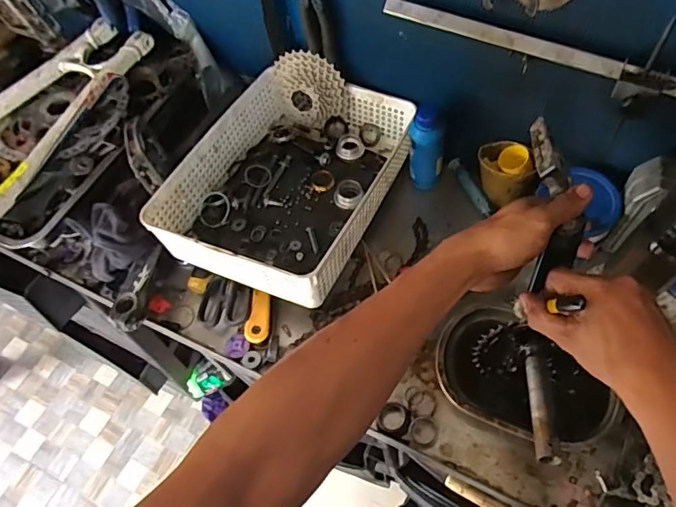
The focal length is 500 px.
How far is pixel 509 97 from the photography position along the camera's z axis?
25.33 inches

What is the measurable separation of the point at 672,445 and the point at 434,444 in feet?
0.965

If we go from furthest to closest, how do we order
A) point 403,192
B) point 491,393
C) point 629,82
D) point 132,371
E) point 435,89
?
point 132,371 → point 403,192 → point 435,89 → point 491,393 → point 629,82

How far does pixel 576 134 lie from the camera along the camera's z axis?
24.16 inches

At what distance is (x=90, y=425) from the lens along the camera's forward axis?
1546mm

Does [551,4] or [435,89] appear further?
[435,89]

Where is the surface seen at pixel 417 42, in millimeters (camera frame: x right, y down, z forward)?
(106, -275, 650)

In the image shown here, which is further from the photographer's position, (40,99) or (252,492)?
(40,99)

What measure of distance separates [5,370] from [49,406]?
0.217 m

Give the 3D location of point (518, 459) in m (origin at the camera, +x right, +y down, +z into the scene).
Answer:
(0.209, 0.236, 0.551)

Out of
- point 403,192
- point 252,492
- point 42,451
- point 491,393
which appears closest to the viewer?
point 252,492

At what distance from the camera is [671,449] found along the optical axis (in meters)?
0.327

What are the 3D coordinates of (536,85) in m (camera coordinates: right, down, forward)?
(0.249, -0.209, 0.603)

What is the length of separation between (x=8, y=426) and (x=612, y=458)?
5.368 ft

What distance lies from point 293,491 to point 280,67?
1.950 feet

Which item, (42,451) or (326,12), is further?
(42,451)

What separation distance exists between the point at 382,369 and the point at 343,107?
0.496 m

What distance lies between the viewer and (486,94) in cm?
66.4

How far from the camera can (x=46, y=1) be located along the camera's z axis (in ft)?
2.732

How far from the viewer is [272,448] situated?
31.8 centimetres

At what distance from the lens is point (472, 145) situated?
0.722 metres

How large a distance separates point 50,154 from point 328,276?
1.366 ft

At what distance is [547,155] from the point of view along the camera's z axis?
17.81 inches
